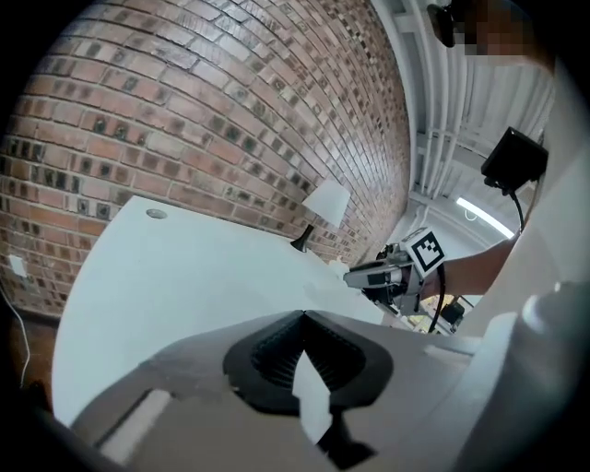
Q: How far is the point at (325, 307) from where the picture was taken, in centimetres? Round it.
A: I'd say 35cm.
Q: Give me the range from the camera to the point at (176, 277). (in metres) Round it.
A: 0.18m from the camera.
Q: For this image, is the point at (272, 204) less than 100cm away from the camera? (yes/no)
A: Yes.
